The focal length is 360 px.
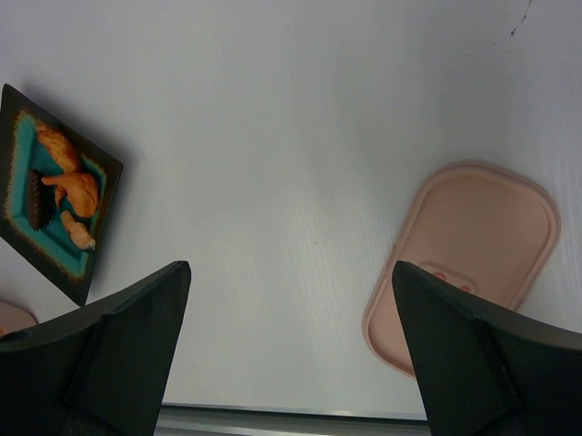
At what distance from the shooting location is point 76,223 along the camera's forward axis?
0.425 meters

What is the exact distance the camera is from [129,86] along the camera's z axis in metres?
0.386

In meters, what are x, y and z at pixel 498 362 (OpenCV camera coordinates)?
(0.042, 0.029, 0.072)

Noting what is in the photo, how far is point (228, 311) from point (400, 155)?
23.7cm

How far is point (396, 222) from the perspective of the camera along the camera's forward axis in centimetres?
29.8

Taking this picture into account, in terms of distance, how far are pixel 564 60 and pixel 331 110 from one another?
163 mm

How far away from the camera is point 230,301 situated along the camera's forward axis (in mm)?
383

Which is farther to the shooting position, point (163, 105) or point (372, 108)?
point (163, 105)

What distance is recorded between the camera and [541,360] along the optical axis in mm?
60

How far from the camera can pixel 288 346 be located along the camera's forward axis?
36.3cm

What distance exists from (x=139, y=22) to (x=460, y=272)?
386 millimetres

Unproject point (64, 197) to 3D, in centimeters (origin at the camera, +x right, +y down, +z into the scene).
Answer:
(-27.9, -2.5, 44.3)

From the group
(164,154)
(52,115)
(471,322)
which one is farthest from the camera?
(52,115)

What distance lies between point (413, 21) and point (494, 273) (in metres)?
0.200

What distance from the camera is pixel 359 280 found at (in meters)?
0.320

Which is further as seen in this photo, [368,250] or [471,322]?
[368,250]

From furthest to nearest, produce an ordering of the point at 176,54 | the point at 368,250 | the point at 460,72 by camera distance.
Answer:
the point at 176,54 → the point at 368,250 → the point at 460,72

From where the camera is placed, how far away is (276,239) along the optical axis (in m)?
0.346

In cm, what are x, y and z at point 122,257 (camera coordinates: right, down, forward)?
(-20.4, 4.8, 43.6)

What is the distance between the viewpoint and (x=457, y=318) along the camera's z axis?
0.090m

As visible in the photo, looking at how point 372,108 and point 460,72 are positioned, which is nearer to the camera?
point 460,72

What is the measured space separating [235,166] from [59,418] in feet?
0.969

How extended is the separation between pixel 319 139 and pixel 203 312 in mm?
229
